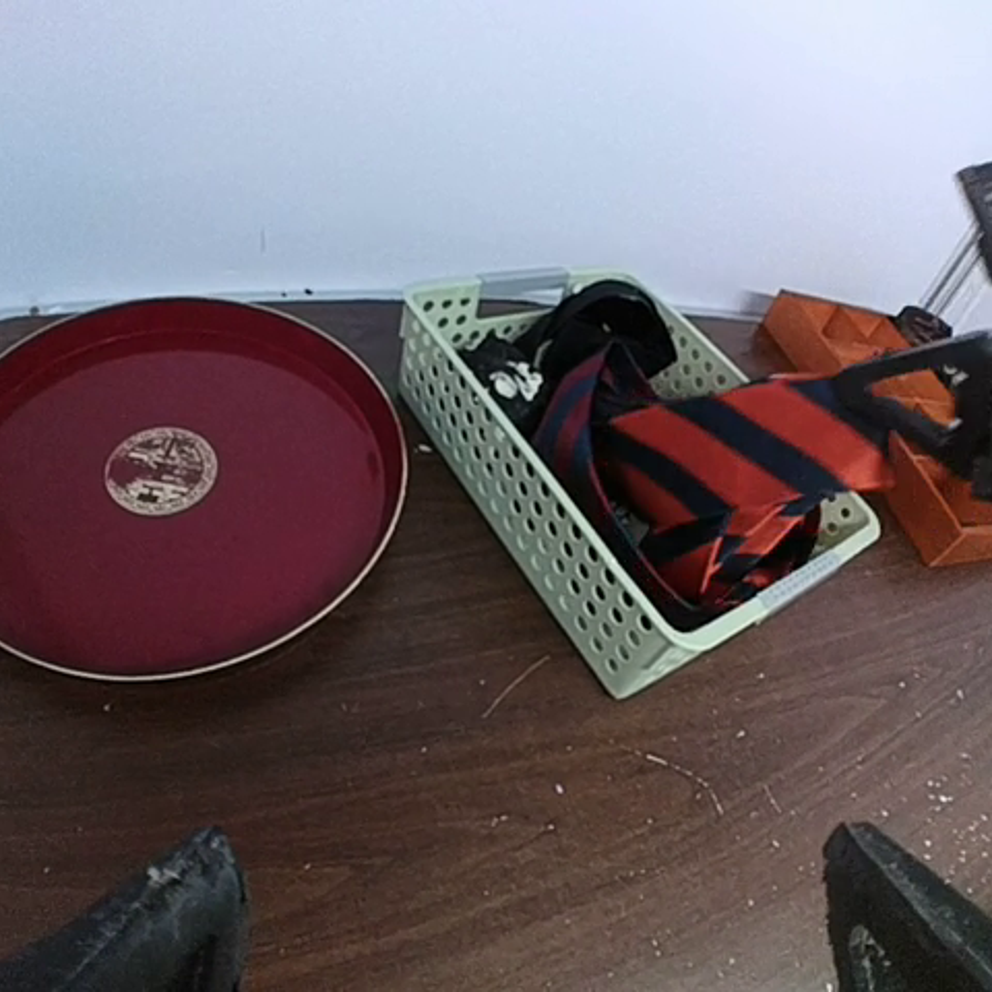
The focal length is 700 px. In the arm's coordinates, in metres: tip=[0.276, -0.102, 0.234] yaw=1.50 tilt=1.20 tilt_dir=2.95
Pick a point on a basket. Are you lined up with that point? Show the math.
Basket: at (629, 645)
Spot straight below the gripper: (390, 974)
Gap right in the picture ≈ 0.099 m
Gap up in the picture ≈ 0.160 m
Picture right, in the arm's axes = (cos(yaw), sin(yaw)) = (cos(1.50), sin(1.50)) = (0.071, 0.997)
Picture up, in the arm's axes = (-sin(yaw), cos(yaw)) = (-0.997, 0.071)
Move = gap right × picture right + gap up × picture up = 0.099 × (0.071, 0.997) + 0.160 × (-0.997, 0.071) = (-0.152, 0.110) m
New position = tip + move = (0.276, -0.102) + (-0.152, 0.110) = (0.124, 0.008) m
Length of the move = √((-0.152)² + 0.110²) = 0.188 m
Lined up (within 0.02 m)? 0.188 ≥ 0.02, so no
